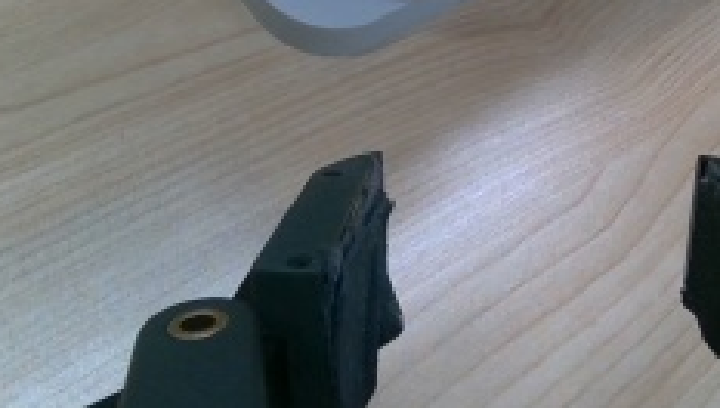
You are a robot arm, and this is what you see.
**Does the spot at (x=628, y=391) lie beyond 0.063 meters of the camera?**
yes

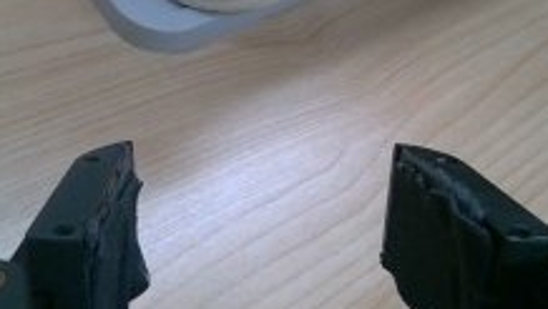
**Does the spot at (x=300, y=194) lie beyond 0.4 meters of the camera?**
no

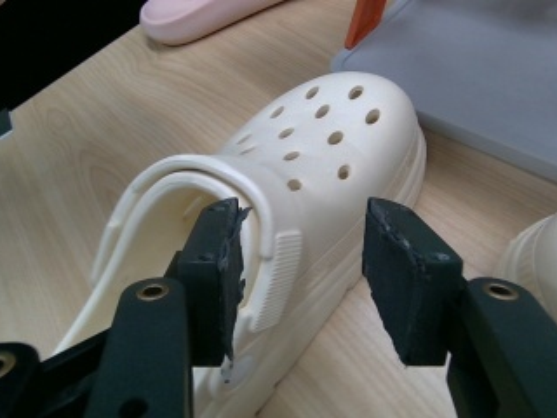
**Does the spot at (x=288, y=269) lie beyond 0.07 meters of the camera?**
yes

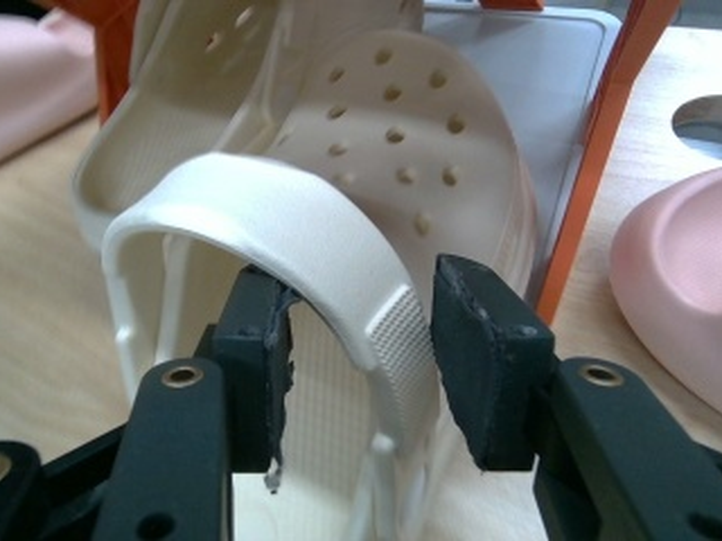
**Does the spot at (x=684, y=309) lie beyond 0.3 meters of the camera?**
no

